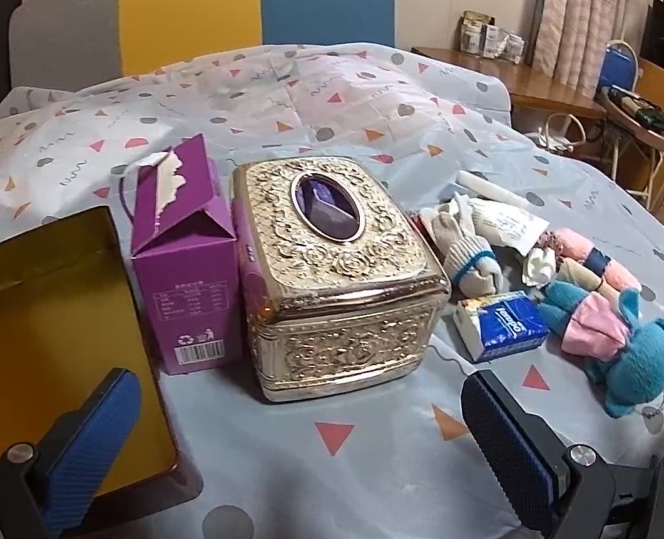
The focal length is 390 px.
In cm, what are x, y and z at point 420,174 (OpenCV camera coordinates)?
(12.1, -12.7, 50.0)

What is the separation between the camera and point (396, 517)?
0.665 feet

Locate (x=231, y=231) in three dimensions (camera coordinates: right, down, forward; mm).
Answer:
(-56, -21, 208)

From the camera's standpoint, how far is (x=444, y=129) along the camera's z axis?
56.2 cm

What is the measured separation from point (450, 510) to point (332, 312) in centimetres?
15.4

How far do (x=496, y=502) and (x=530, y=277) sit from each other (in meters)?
0.226

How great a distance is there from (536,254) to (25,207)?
61.9cm

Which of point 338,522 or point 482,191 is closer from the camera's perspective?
point 338,522

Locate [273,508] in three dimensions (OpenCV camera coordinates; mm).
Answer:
(-33, 147, 202)

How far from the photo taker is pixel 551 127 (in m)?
1.033

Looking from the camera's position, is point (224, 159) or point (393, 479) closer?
point (393, 479)

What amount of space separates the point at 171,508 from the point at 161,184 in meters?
0.204

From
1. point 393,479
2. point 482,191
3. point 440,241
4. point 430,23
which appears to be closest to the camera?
point 393,479

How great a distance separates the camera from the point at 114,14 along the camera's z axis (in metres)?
0.730

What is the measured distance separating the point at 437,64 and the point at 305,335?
2.743 ft

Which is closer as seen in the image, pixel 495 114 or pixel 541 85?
pixel 495 114

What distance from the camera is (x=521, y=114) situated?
3.377 feet

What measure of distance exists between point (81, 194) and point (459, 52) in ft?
4.565

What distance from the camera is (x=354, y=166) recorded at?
318mm

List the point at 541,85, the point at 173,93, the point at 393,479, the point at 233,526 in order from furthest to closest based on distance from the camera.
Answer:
the point at 541,85 → the point at 173,93 → the point at 393,479 → the point at 233,526

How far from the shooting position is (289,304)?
20.2 centimetres

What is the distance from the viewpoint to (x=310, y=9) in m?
0.854

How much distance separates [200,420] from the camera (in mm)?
241
